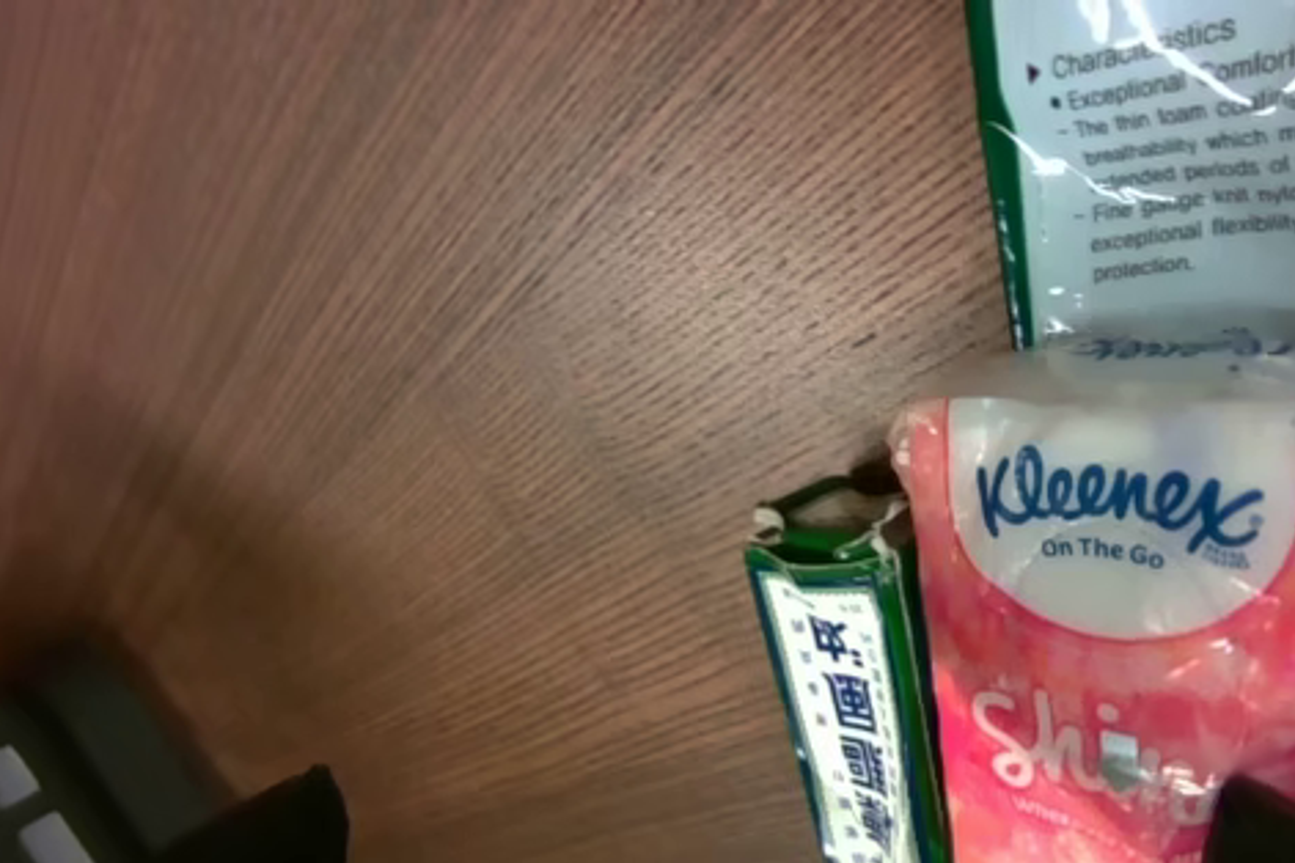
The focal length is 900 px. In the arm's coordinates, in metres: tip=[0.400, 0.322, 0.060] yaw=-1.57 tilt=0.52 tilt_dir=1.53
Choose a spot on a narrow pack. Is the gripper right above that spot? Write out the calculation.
Narrow pack: pixel (850, 743)
Where the gripper would land: (908, 650)
Gap right in the picture ≈ -0.009 m
Gap up in the picture ≈ -0.020 m
Picture right, in the arm's axes = (cos(yaw), sin(yaw)) = (cos(-1.57), sin(-1.57)) = (0.001, -1.000)
Picture up, in the arm's axes = (-sin(yaw), cos(yaw)) = (1.000, 0.001)
Move = gap right · picture right + gap up · picture up = -0.009 · (0.001, -1.000) + (-0.020) · (1.000, 0.001) = (-0.020, 0.009) m
New position = tip + move = (0.400, 0.322) + (-0.020, 0.009) = (0.380, 0.331) m
Length of the move = √((-0.020)² + 0.009²) = 0.022 m
Lined up (within 0.02 m)? 0.022 ≥ 0.02, so no
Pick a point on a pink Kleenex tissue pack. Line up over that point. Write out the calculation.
Pink Kleenex tissue pack: pixel (1169, 660)
Where the gripper would land: (908, 650)
Gap right in the picture ≈ 0.033 m
Gap up in the picture ≈ 0.017 m
Picture right, in the arm's axes = (cos(yaw), sin(yaw)) = (cos(-1.57), sin(-1.57)) = (0.001, -1.000)
Picture up, in the arm's axes = (-sin(yaw), cos(yaw)) = (1.000, 0.001)
Move = gap right · picture right + gap up · picture up = 0.033 · (0.001, -1.000) + 0.017 · (1.000, 0.001) = (0.017, -0.033) m
New position = tip + move = (0.400, 0.322) + (0.017, -0.033) = (0.417, 0.289) m
Length of the move = √(0.017² + (-0.033)²) = 0.037 m
Lined up to begin with (within 0.02 m)? 0.037 ≥ 0.02, so no
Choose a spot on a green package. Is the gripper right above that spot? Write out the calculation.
Green package: pixel (1282, 166)
Where the gripper would land: (908, 650)
Gap right in the picture ≈ 0.033 m
Gap up in the picture ≈ 0.065 m
Picture right, in the arm's axes = (cos(yaw), sin(yaw)) = (cos(-1.57), sin(-1.57)) = (0.001, -1.000)
Picture up, in the arm's axes = (-sin(yaw), cos(yaw)) = (1.000, 0.001)
Move = gap right · picture right + gap up · picture up = 0.033 · (0.001, -1.000) + 0.065 · (1.000, 0.001) = (0.065, -0.033) m
New position = tip + move = (0.400, 0.322) + (0.065, -0.033) = (0.465, 0.289) m
Length of the move = √(0.065² + (-0.033)²) = 0.073 m
Lined up (within 0.02 m)? 0.073 ≥ 0.02, so no
